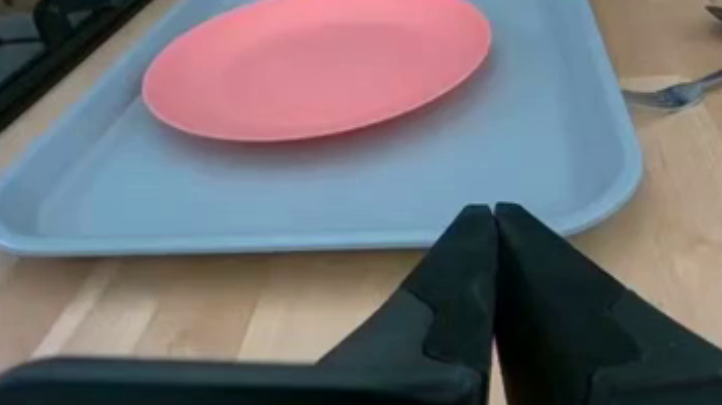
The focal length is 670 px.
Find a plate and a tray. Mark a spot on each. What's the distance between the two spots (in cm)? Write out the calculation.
Plate: at (319, 60), depth ≈ 50.0 cm
Tray: at (122, 186), depth ≈ 39.1 cm
Gap across the image ≈ 12.9 cm
Depth gap = 50.0 - 39.1 = 10.9 cm
Straight-line distance = √(gap across the image² + depth gap²) = √(12.9² + 10.9²) = 16.9 cm
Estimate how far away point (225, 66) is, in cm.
50.1
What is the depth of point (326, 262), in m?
0.32
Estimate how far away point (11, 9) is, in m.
3.11
